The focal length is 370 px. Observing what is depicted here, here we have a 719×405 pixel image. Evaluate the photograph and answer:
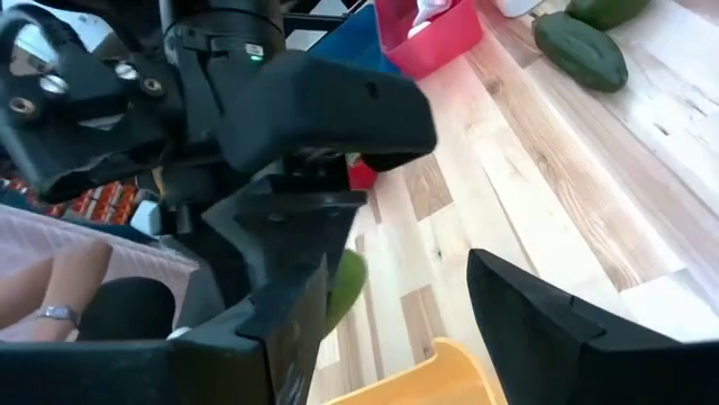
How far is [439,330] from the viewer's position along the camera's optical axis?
13.22 inches

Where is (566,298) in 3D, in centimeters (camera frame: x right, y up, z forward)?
(4.1, -1.9, 7.4)

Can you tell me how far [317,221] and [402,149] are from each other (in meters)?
0.06

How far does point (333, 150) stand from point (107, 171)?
0.09 m

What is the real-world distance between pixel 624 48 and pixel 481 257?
37.1cm

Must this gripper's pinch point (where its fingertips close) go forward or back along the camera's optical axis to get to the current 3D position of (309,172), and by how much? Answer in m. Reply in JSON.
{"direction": "forward", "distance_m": 0.025}

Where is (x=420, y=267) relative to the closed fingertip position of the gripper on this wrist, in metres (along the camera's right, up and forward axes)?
(0.048, -0.047, 0.272)

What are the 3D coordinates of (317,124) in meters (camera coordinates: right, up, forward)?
(-0.012, 0.019, 0.089)

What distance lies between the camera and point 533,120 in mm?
377

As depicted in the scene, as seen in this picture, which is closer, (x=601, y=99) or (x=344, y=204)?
(x=344, y=204)

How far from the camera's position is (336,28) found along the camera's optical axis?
0.62 metres

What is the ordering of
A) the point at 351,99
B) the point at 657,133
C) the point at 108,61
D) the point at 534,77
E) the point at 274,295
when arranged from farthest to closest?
the point at 534,77, the point at 657,133, the point at 108,61, the point at 351,99, the point at 274,295

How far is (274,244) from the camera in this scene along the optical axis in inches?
5.41

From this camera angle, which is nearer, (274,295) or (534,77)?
(274,295)

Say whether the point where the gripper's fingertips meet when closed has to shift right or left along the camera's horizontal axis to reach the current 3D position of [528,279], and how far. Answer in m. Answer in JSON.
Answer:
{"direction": "right", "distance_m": 0.027}

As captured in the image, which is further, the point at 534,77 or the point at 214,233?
the point at 534,77

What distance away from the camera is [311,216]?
5.85 inches

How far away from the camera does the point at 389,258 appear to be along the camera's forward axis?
41.2 cm

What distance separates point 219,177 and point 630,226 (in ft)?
0.96

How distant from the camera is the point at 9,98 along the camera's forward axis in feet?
0.34

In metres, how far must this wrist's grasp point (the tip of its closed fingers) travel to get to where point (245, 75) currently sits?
0.10

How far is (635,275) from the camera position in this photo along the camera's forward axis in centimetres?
26.3

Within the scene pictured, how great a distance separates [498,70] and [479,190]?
165 millimetres

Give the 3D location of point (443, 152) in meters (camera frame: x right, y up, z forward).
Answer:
(0.093, 0.061, 0.435)

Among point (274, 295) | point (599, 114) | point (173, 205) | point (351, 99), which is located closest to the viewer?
point (274, 295)

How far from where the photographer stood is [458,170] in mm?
407

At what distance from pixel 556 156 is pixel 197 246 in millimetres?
316
